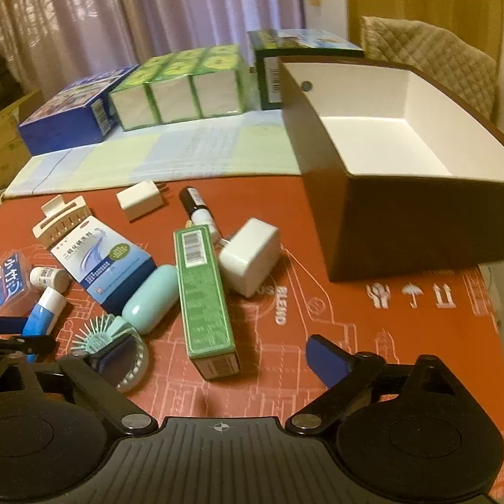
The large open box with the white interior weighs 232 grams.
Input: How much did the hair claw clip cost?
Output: The photo doesn't show what the claw clip cost, so I can't tell.
Input: Nearer to camera: the mint fan at (97, 335), or the brown box at (416, 225)?
Output: the brown box
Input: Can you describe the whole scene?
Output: A black gripper reaches over a table with a reddish-orange printed covering, where small cartons, bottles and other personal items are scattered. A large open box with a white interior stands on the right, and more packs sit on a checked cloth at the back. Behind the table are curtains and a quilted chair.
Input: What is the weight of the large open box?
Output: 232 grams
Input: Edge to edge, how wide is the green box at (204, 297)? A rough figure will do.
Output: 0.03 meters
Input: How much length does the green box at (204, 297) have? A rough figure will do.
Output: 0.12 meters
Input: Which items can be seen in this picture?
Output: There are several cartons and packs, a large open box, small bottles, a hair claw clip, a white adapter-like block, a checked cloth, a quilted chair and a black gripper.
